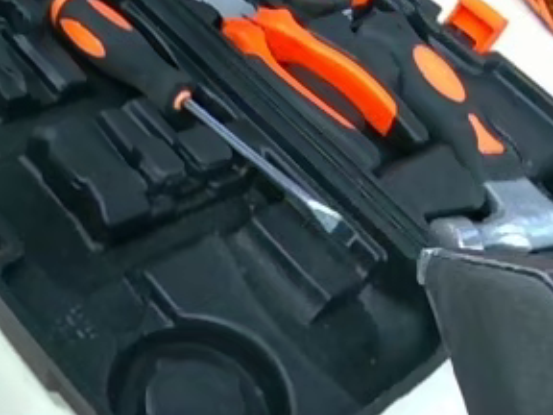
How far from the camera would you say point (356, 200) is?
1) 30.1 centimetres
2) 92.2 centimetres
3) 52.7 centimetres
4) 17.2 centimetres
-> 1
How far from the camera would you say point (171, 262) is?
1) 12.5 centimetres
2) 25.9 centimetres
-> 2
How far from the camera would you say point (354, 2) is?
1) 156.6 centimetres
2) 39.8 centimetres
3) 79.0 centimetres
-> 2
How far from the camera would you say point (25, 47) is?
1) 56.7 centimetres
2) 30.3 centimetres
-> 2
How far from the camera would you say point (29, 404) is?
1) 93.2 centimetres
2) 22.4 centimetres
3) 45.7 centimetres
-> 2
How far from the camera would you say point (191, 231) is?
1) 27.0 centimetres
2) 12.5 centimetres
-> 1
